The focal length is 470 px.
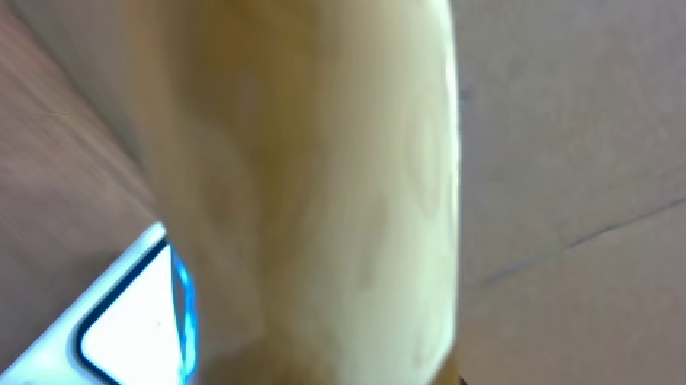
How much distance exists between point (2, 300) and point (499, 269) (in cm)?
28.0

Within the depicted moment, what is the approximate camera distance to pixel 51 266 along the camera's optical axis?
0.940 ft

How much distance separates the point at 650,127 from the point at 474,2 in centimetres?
9.7

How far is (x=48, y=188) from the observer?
1.008ft

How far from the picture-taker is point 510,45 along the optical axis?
8.63 inches

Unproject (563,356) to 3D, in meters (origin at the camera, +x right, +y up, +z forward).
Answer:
(0.129, -0.096, 0.275)

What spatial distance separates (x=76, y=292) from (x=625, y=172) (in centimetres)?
31.2

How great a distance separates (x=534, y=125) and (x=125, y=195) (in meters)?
0.276

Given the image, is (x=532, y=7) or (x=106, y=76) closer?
(x=532, y=7)

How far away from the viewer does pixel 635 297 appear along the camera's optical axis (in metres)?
0.241

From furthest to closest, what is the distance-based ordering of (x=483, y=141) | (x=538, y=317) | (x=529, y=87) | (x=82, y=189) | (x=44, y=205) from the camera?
(x=82, y=189), (x=44, y=205), (x=538, y=317), (x=483, y=141), (x=529, y=87)

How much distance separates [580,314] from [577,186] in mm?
77

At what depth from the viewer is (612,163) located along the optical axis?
22.0 centimetres

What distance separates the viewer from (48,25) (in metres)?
0.359

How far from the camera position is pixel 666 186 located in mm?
213

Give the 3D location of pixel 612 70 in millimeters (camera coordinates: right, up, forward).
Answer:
(118, 54, 204)

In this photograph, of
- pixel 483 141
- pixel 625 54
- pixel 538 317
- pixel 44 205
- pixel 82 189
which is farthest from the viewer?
pixel 82 189

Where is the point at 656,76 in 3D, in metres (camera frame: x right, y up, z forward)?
(0.133, 0.049, 0.197)

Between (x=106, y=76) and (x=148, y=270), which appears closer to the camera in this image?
(x=148, y=270)

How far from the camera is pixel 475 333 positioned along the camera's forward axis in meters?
0.297

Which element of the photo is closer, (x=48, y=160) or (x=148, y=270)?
(x=148, y=270)

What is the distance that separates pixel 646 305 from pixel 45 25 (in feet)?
1.457

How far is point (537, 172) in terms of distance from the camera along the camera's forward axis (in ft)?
0.780
